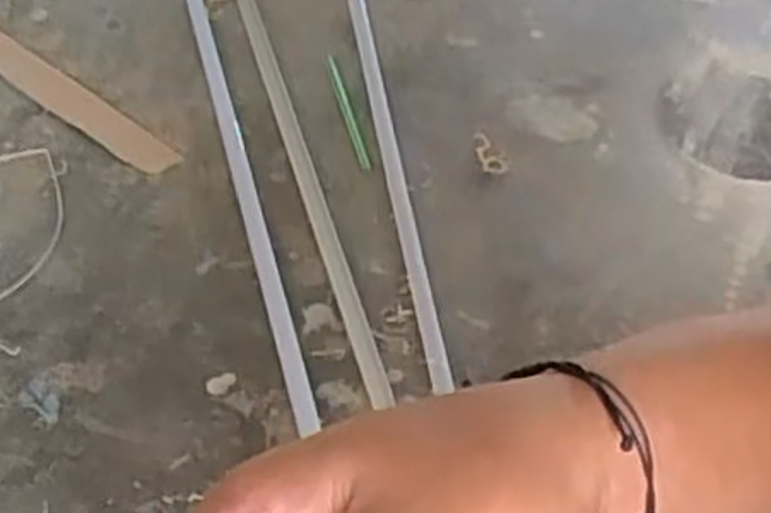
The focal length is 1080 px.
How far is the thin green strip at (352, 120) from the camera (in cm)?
108.6
